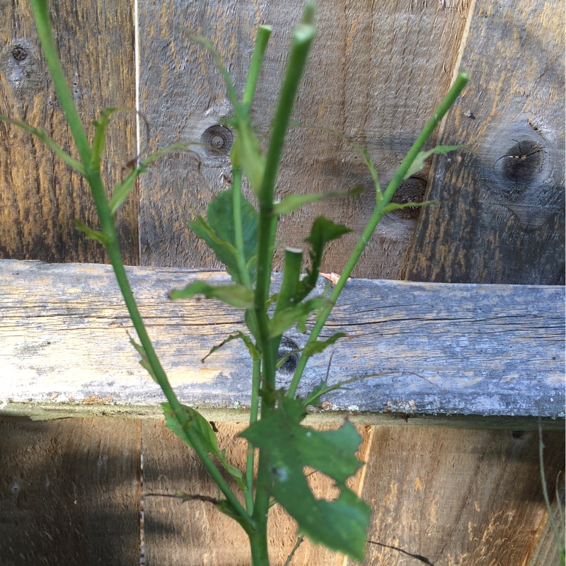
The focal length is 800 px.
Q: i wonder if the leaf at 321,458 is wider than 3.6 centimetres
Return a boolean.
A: True
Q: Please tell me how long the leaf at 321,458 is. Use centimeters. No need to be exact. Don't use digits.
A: Eight centimetres.
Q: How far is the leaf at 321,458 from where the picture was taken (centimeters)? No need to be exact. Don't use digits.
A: Forty centimetres.
